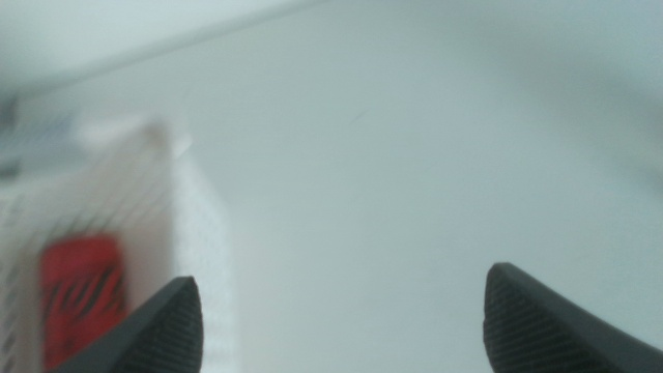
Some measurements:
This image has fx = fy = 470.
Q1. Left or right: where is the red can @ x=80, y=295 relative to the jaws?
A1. Left

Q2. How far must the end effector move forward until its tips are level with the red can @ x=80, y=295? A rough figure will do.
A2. 0.19m

